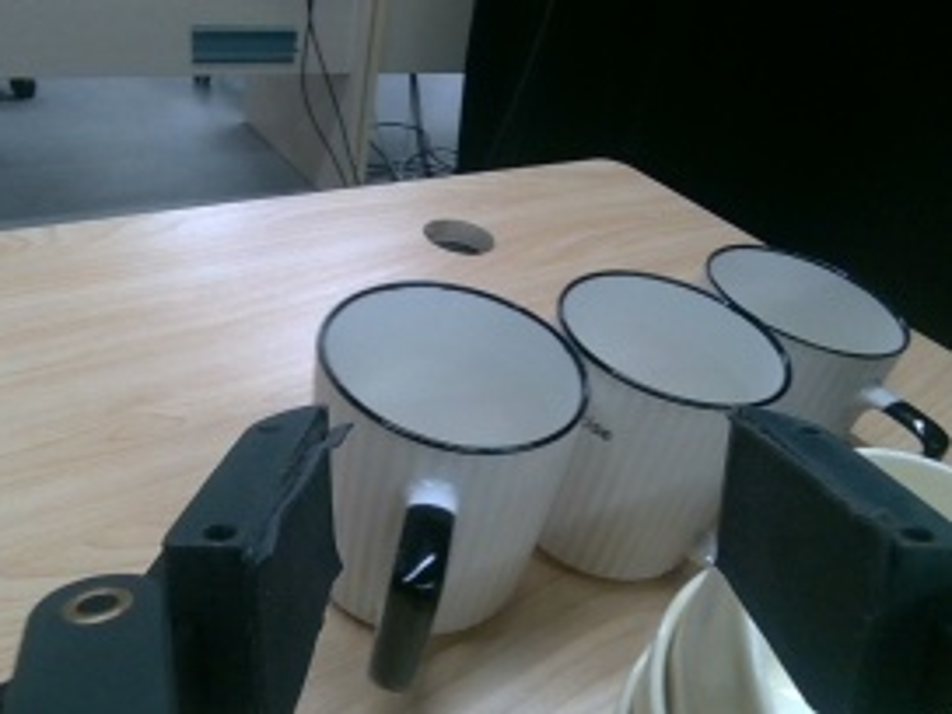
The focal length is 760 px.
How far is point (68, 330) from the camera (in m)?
0.36
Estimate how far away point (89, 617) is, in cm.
6.7
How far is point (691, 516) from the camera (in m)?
0.28
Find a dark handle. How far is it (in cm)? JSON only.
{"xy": [414, 589], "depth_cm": 18.8}
